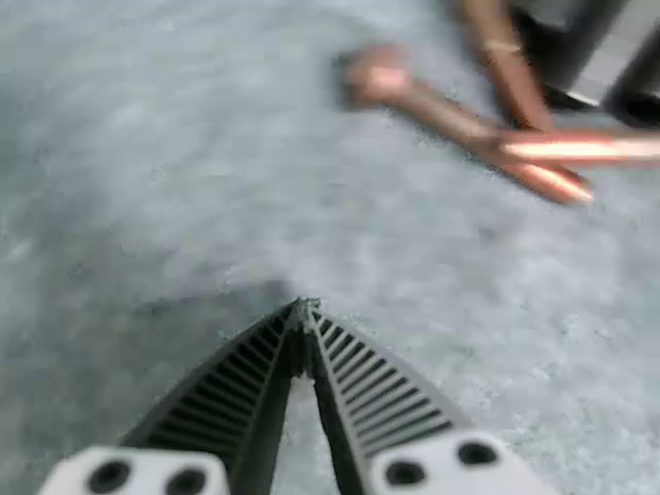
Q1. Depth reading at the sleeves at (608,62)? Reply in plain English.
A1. 0.132 meters, roughly.

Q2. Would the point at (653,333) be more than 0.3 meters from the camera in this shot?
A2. No.

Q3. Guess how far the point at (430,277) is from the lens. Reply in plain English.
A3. About 0.133 meters.

